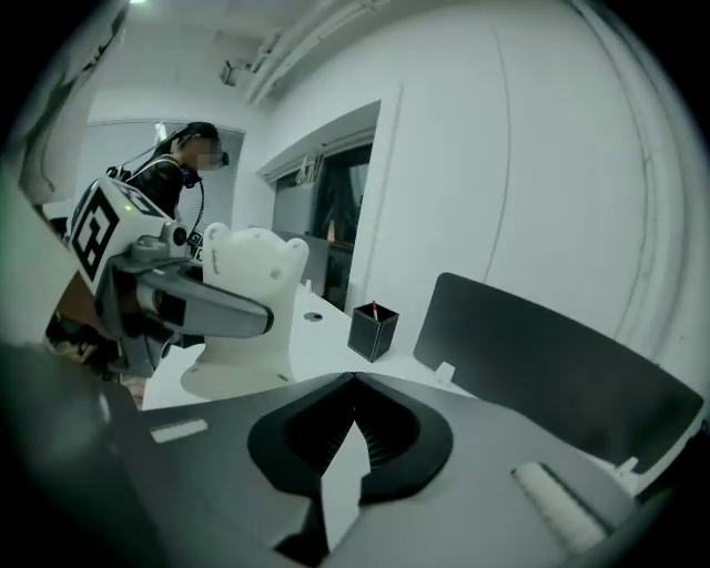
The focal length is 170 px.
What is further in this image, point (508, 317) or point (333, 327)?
point (333, 327)

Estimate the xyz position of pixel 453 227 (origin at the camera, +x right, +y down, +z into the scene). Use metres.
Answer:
(0.326, -0.191, 0.497)

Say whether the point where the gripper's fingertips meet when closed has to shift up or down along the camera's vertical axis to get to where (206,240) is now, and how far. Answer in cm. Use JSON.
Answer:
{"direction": "up", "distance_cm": 8.8}

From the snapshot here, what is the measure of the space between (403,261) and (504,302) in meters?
0.425

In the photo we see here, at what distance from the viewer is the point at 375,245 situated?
0.720 m

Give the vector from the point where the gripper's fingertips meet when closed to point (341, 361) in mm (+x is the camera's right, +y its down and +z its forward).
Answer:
(-28, 129, 274)

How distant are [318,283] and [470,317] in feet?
1.816

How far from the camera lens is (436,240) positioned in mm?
542

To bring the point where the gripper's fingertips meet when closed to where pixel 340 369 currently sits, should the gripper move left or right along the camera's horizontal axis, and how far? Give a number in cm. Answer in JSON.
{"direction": "left", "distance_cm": 2.8}

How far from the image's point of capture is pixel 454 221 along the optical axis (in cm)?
49.0

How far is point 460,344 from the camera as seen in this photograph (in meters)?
0.307

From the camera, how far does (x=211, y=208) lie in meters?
1.693

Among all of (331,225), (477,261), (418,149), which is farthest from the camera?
(331,225)

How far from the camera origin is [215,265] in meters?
0.106

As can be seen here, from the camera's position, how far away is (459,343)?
30.9 cm

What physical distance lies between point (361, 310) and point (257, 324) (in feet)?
1.092

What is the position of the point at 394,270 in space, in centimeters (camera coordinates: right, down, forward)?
(15.9, -6.1, 67.2)

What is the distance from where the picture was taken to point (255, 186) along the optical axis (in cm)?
186.1

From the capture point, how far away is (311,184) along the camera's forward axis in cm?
131.3

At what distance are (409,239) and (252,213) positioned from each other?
227.9 centimetres

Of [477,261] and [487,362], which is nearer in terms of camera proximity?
[487,362]

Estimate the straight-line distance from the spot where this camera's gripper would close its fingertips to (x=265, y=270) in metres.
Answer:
0.093

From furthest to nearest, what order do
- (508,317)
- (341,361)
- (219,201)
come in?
(219,201) → (341,361) → (508,317)

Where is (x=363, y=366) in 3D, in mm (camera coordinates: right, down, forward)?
(18, 194, 374)

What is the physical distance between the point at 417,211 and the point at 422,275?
24.1cm

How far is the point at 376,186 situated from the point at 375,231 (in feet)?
0.636

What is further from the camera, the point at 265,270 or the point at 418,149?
the point at 418,149
